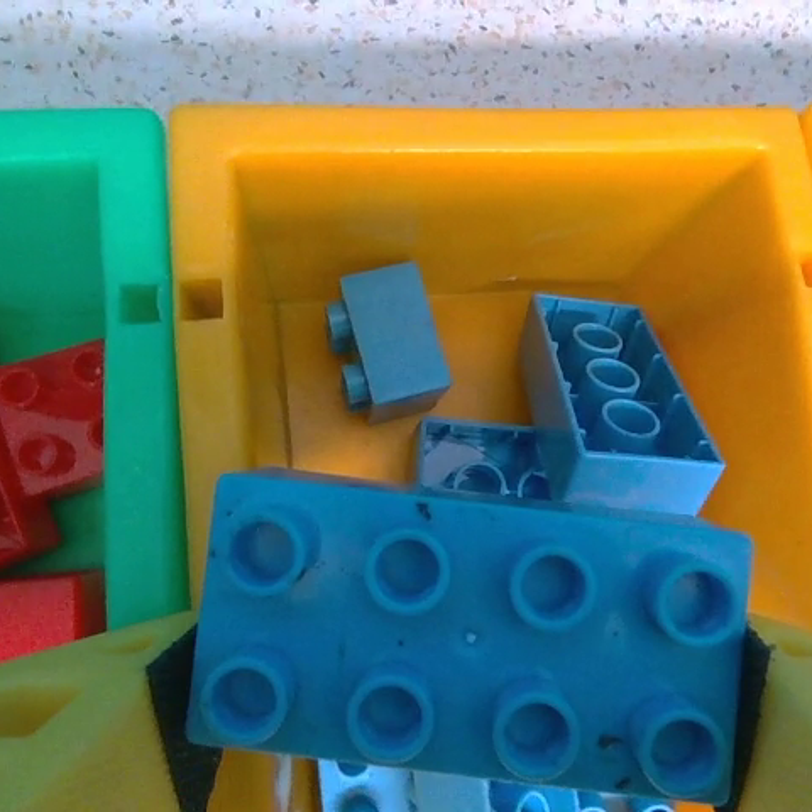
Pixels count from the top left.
### Looking at this frame, how far are the fingertips from the green container at (78, 154)? Roughly is fine.
The fingertips are 98 millimeters from the green container at (78, 154).

### Q: in the tool frame, how should the end effector translate to align with the blue eight-stud lego at (467, 635)? Roughly is fine.
1 millimeter right and 15 millimeters up, roughly.

